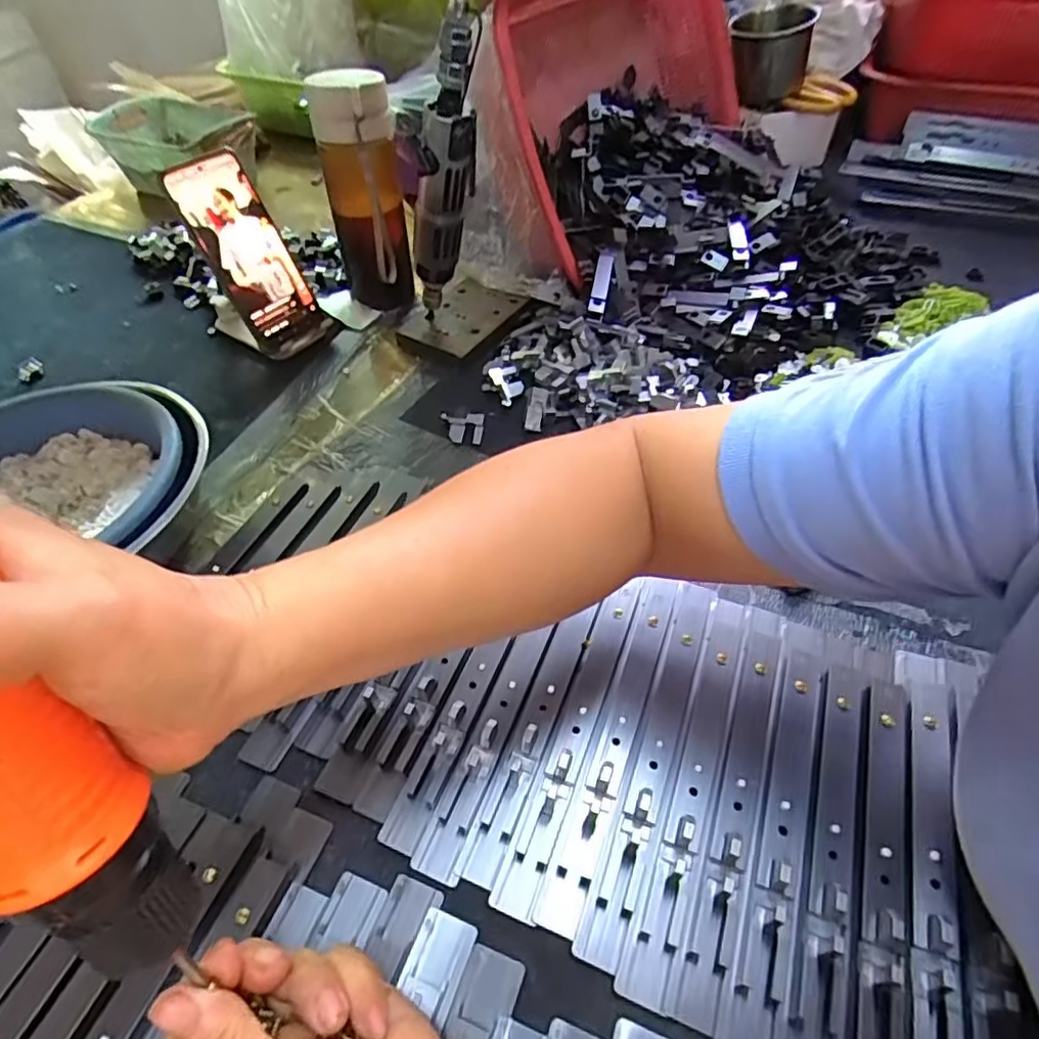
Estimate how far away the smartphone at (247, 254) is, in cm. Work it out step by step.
Edge pixels: (191, 160), (303, 350)
Physical span across the line of sight ≈ 20.4 cm
Span in pixels = √((303 - 191)² + (350 - 160)²) = 221 px
Focal length ≈ 620 px
Distance = focal length × physical span / span in pixels = 620 × 20.4 / 221 = 57.2 cm
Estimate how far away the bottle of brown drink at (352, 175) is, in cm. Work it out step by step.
Edge pixels: (341, 69), (390, 311)
Physical span across the line of sight ≈ 23.7 cm
Span in pixels = √((390 - 341)² + (311 - 69)²) = 247 px
Distance = focal length × physical span / span in pixels = 620 × 23.7 / 247 = 59.5 cm
